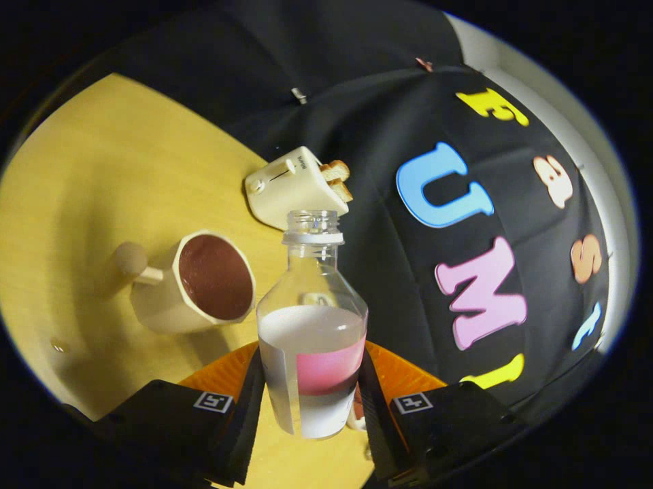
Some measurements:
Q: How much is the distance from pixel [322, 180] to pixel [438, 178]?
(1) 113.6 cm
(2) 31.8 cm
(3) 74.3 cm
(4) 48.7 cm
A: (4)
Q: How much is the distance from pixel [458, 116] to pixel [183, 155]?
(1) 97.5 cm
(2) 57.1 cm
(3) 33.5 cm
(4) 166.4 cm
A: (1)
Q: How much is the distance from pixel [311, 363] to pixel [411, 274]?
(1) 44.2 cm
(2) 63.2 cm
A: (2)
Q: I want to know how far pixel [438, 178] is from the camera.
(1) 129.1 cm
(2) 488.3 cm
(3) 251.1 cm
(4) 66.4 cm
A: (4)
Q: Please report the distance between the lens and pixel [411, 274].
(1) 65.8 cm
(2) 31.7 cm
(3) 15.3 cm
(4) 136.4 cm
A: (1)
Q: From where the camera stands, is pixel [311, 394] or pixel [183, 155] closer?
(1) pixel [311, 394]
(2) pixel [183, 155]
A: (1)
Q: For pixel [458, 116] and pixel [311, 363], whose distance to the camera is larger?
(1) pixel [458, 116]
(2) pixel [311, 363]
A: (1)
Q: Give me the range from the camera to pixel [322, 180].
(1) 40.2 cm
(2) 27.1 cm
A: (1)
